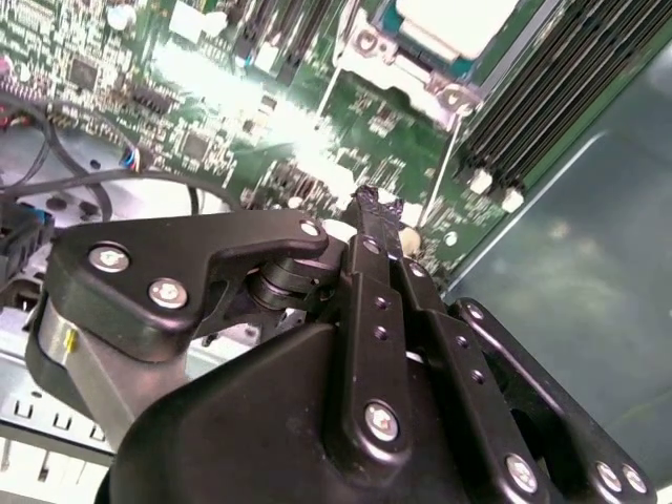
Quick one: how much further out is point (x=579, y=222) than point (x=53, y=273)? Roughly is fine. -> Close to 134mm.
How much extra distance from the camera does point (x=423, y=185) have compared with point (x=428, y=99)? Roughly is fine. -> About 33mm.
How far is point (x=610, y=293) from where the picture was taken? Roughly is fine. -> It's 224mm away.
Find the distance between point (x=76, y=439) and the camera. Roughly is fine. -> 222mm, roughly.
